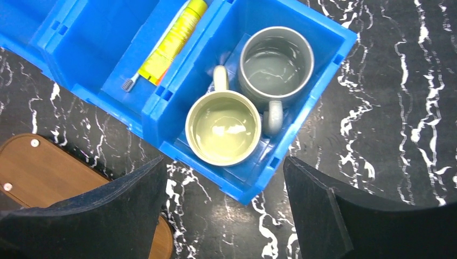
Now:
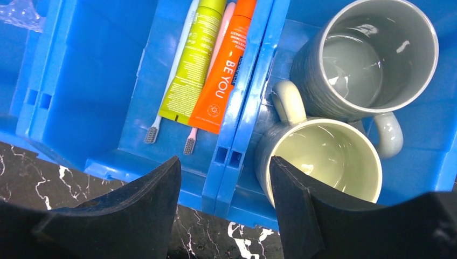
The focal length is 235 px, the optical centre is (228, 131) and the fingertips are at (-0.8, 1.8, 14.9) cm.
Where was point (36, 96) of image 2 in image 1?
[58, 25]
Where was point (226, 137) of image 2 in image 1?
[167, 80]
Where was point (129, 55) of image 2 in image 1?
[130, 26]
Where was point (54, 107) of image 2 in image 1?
[67, 37]
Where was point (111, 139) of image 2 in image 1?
[98, 79]
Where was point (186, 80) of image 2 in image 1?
[163, 53]
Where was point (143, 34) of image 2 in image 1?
[144, 15]
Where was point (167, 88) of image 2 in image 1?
[149, 55]
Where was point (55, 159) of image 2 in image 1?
[54, 75]
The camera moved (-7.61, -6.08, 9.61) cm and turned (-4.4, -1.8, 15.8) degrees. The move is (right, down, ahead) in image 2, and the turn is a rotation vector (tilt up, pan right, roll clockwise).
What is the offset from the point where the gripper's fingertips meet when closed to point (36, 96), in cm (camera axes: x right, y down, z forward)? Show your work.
In image 1: (58, 25)
Lens distortion: small
Corrected for the turn = (58, 25) rotated by (4.4, 1.8, -15.8) degrees = (39, 56)
Parallax in y = 56 − 96 = -40 px
Pixels from centre = 56 − 131 = -75 px
Depth = (focal length × move down − pixels from centre × move ahead) / parallax = (235 × (-6.08) − (-75) × 9.61) / (-40) = (-1428.8 − (-720.75)) / (-40) = -708.05 / (-40) = 17.7 cm
Right of the camera ≈ -14.8 cm
Down from the camera ≈ -2.7 cm
From the fingertips = (right, down, depth) − fingertips = (-14.8, -2.7, 17.7) − (-0.8, 1.8, 14.9) = (-14.0, -4.5, 2.8) cm
Is that point where the fingertips would close? no
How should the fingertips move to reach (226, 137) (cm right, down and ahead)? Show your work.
In image 1: (167, 80)
Lens distortion: small
Corrected for the turn = (167, 80) rotated by (4.4, 1.8, -15.8) degrees = (160, 79)
Parallax in x = 160 − 226 = -66 px
Pixels from centre = 160 − 228 = -68 px
Depth = (focal length × move right − pixels from centre × move ahead) / parallax = (235 × (-7.61) − (-68) × 9.61) / (-66) = (-1788.35 − (-653.48)) / (-66) = -1134.87 / (-66) = 17.2 cm
Right of the camera = (x − centre x) × depth / focal length = (226 − 228) × 17.2 / 235 = -0.1 cm
Down from the camera = (y − centre y) × depth / focal length = (137 − 131) × 17.2 / 235 = 0.4 cm
From the fingertips = (right, down, depth) − fingertips = (-0.1, 0.4, 17.2) − (-0.8, 1.8, 14.9) = (0.7, -1.4, 2.3) cm
Is that point where the fingertips would close? no
